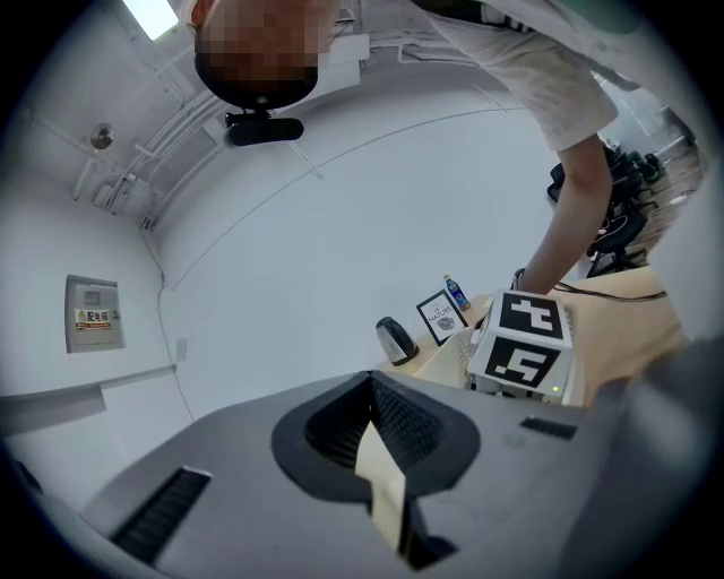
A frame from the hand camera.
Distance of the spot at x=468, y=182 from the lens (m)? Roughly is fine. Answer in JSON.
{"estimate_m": 1.00}
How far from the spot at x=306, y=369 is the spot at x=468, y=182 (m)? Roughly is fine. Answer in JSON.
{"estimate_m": 1.67}
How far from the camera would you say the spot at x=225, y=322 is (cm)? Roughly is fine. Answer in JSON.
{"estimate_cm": 98}
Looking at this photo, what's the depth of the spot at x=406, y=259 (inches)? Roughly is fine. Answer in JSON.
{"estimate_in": 38}
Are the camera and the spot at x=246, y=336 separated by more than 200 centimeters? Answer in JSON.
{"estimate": false}
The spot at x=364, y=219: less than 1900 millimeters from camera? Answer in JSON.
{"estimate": true}
